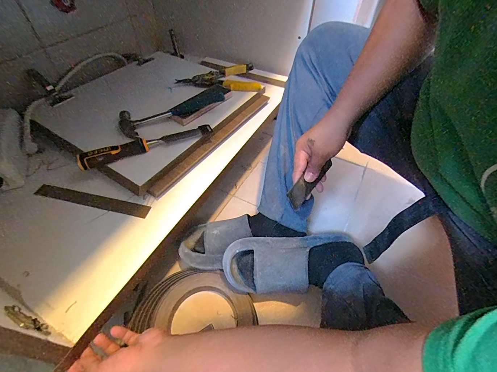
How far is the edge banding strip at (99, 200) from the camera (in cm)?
49.2
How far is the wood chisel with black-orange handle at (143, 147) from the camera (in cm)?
52.2
